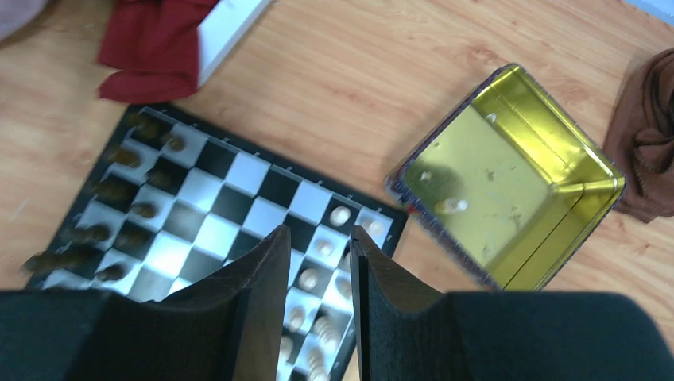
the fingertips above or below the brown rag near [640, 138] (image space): Below
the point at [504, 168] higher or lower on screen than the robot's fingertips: Higher
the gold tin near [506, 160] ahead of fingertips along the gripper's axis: 181 mm
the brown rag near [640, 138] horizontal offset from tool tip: Right 344 mm
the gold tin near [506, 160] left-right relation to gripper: Right
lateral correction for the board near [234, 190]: Left
